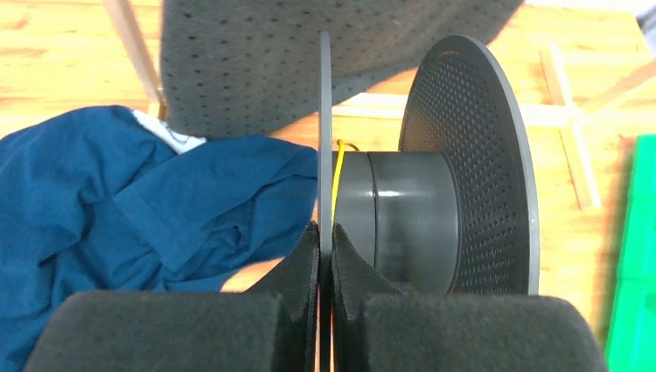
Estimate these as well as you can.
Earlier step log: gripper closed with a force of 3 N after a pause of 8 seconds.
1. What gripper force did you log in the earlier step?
3 N
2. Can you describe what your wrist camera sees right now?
A dark gripper reaches in from the bottom, in front of a grey spool-like object with a wide, dimpled round flange. A crumpled navy cloth lies on the left, and a grey dotted surface hangs over the top. Behind them is a light wooden surface with pale strips, and something green is at the right edge.
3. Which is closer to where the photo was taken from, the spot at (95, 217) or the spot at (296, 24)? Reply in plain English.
The spot at (296, 24) sits closer.
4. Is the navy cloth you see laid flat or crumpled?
It is crumpled, with loose folds.
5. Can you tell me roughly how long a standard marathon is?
About 42.2 kilometres
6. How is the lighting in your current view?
Bright, washed out towards the right
